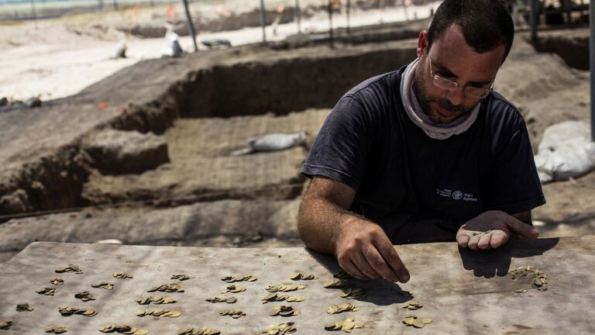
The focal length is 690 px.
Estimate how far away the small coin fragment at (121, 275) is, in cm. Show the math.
Opposite edges: (112, 275), (132, 275)
True span ≈ 6.9 cm
Span in pixels = 132 - 112 = 20 px
Distance = focal length · true span / span in pixels = 690 · 6.9 / 20 = 238.1 cm
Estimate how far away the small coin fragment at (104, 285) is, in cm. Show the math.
Opposite edges: (92, 284), (113, 287)
True span ≈ 7.2 cm
Span in pixels = √((113 - 92)² + (287 - 284)²) = 21 px
Distance = focal length · true span / span in pixels = 690 · 7.2 / 21 = 236.6 cm
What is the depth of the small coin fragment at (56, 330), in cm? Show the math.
Opposite edges: (45, 330), (67, 330)
True span ≈ 6.2 cm
Span in pixels = 67 - 45 = 22 px
Distance = focal length · true span / span in pixels = 690 · 6.2 / 22 = 194.5 cm
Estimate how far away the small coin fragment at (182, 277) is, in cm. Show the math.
Opposite edges: (170, 278), (191, 278)
True span ≈ 7.0 cm
Span in pixels = 191 - 170 = 21 px
Distance = focal length · true span / span in pixels = 690 · 7.0 / 21 = 230.0 cm
